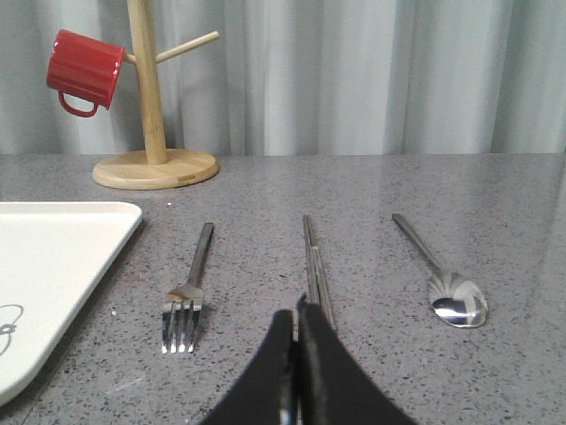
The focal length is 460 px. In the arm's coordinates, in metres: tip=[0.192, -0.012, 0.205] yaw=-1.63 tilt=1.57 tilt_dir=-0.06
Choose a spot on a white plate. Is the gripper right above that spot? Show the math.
White plate: pixel (54, 248)
Where the gripper would land: below the image
Gap right in the image ≈ -0.203 m
Gap up in the image ≈ 0.248 m
Image right, in the arm's axes = (cos(yaw), sin(yaw)) = (cos(-1.63), sin(-1.63)) = (-0.059, -0.998)
Image up, in the arm's axes = (-sin(yaw), cos(yaw)) = (0.998, -0.059)
Move = gap right * image right + gap up * image up = -0.203 * (-0.059, -0.998) + 0.248 * (0.998, -0.059) = (0.259, 0.188) m
Target = tip + move = (0.192, -0.012) + (0.259, 0.188) = (0.451, 0.176) m
Length of the move = sqrt(0.259^2 + 0.188^2) = 0.320 m
Lined up (within 0.02 m)? 0.320 >= 0.02, so no
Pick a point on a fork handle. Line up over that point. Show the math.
Fork handle: pixel (194, 279)
Where the gripper would land: below the image
Gap right in the image ≈ -0.079 m
Gap up in the image ≈ 0.200 m
Image right, in the arm's axes = (cos(yaw), sin(yaw)) = (cos(-1.63), sin(-1.63)) = (-0.059, -0.998)
Image up, in the arm's axes = (-sin(yaw), cos(yaw)) = (0.998, -0.059)
Move = gap right * image right + gap up * image up = -0.079 * (-0.059, -0.998) + 0.200 * (0.998, -0.059) = (0.204, 0.067) m
Target = tip + move = (0.192, -0.012) + (0.204, 0.067) = (0.396, 0.055) m
Length of the move = sqrt(0.204^2 + 0.067^2) = 0.215 m
Lined up before moving (within 0.02 m)? 0.215 >= 0.02, so no
